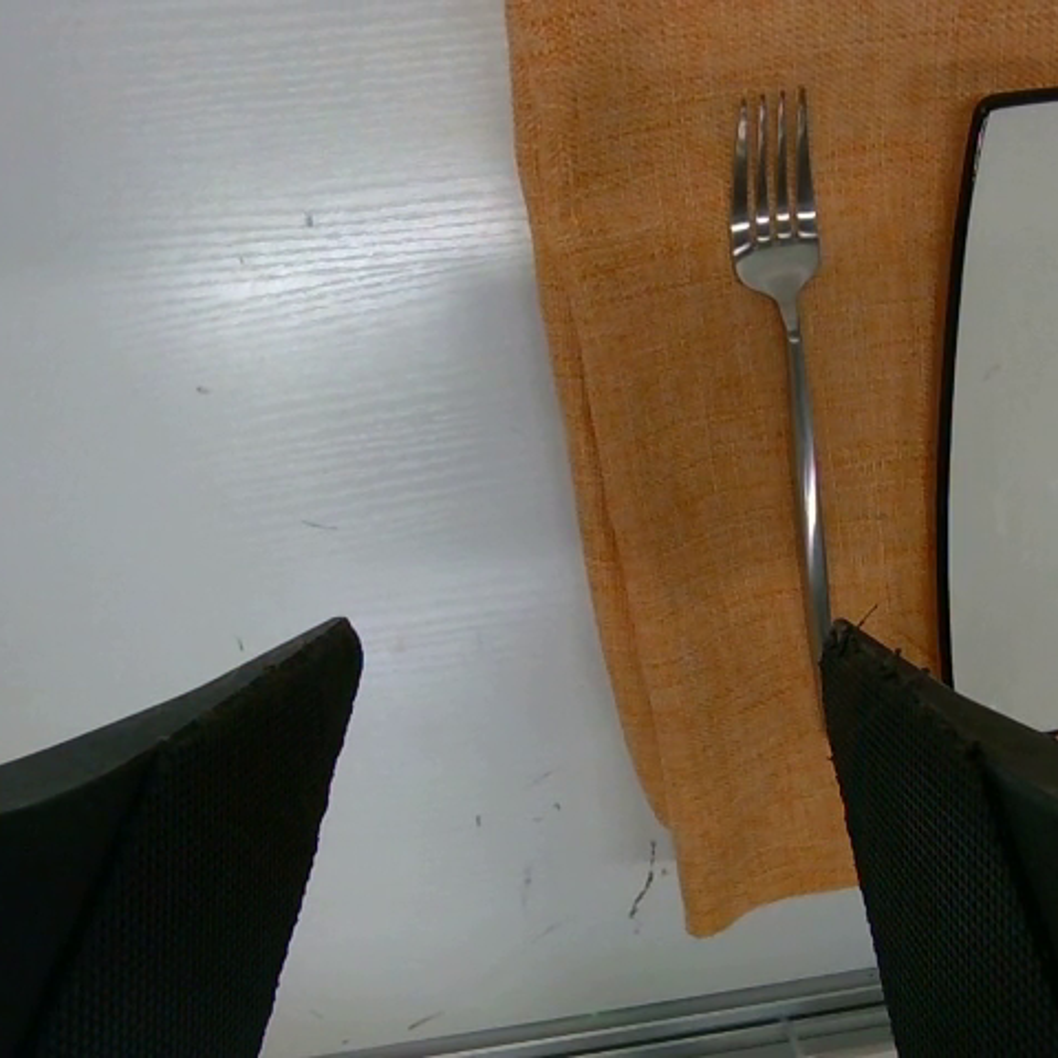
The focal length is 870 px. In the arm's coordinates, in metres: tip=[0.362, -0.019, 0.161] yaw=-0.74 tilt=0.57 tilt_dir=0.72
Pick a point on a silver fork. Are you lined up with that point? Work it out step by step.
Silver fork: at (774, 241)
Where the gripper would land: (573, 460)
Offset right in the picture: about 0.060 m
Offset up in the picture: about 0.066 m
Picture right, in the arm's axes = (cos(yaw), sin(yaw)) = (cos(-0.74), sin(-0.74)) = (0.738, -0.674)
Picture up, in the arm's axes = (-sin(yaw), cos(yaw)) = (0.674, 0.738)
Move = offset right * picture right + offset up * picture up = 0.060 * (0.738, -0.674) + 0.066 * (0.674, 0.738) = (0.089, 0.008) m
New position = tip + move = (0.362, -0.019) + (0.089, 0.008) = (0.451, -0.011) m
Distance to move = sqrt(0.089^2 + 0.008^2) = 0.089 m
Lined up (within 0.02 m)? 0.089 >= 0.02, so no
